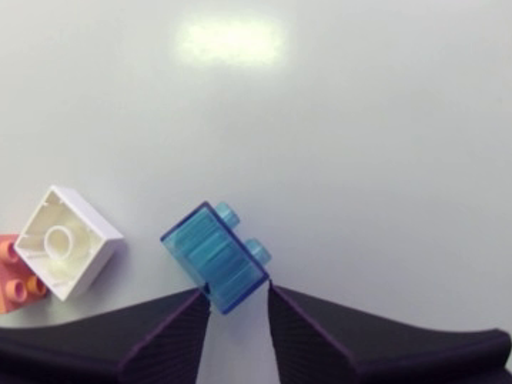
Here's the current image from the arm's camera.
Prompt: Planning a pinch grasp on the blue brick @ (216, 254): how wide is it? Give it in centimeters. Answer in JSON.
Response: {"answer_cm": 1.9}

Prompt: How long is the blue brick @ (216, 254) please? Give it in centimeters. Answer in JSON.
Response: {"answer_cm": 3.1}

Prompt: I want to know how far the white brick @ (66, 241) is from the camera. Give it in centimeters. Answer in JSON.
Response: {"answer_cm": 11.1}

Prompt: Give me the depth of the blue brick @ (216, 254). Give it in centimeters. Answer in JSON.
Response: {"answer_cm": 9.7}

